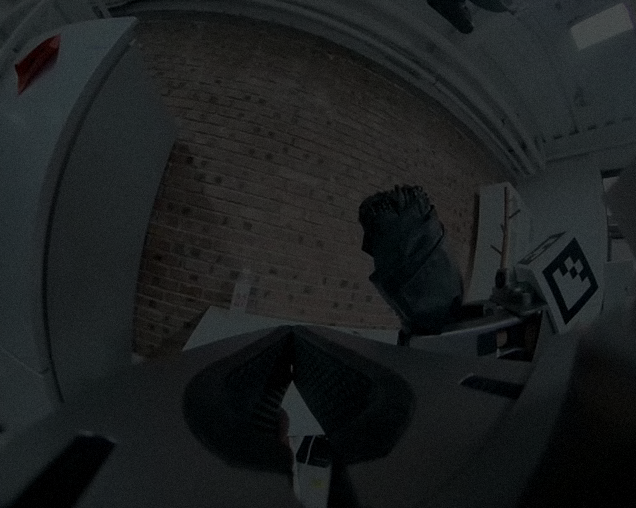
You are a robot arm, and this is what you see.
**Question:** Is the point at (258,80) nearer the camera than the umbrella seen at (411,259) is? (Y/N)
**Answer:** N

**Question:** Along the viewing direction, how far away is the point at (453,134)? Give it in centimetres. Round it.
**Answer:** 129 cm

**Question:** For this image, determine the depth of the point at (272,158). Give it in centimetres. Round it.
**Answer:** 81 cm

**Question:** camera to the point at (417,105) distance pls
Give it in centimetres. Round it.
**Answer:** 113 cm

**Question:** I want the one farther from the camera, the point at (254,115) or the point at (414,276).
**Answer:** the point at (254,115)

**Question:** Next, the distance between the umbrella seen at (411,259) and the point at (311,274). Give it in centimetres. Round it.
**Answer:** 78 cm

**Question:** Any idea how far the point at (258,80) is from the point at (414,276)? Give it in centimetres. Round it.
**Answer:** 116 cm

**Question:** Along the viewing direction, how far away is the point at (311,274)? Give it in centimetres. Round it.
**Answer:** 93 cm

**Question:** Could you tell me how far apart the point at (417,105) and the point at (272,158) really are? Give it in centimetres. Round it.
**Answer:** 122 cm

